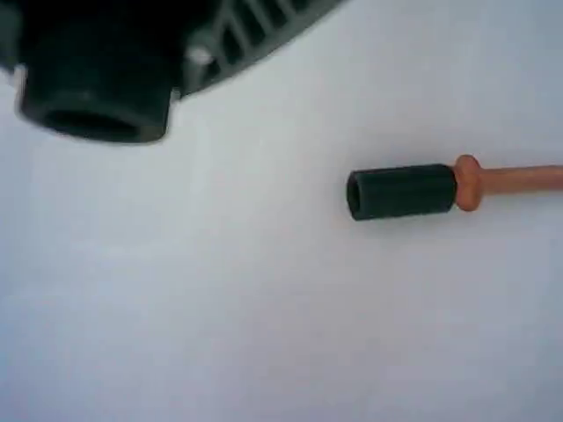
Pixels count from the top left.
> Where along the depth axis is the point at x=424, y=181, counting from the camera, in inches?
roughly 10.7 in
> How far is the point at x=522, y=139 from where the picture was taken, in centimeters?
roughly 31.8 cm
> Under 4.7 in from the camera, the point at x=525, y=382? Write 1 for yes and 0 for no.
0
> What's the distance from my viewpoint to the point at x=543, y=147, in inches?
roughly 12.5 in
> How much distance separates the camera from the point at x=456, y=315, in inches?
roughly 11.7 in
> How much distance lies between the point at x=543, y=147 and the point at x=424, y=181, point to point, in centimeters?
roughly 12.2 cm
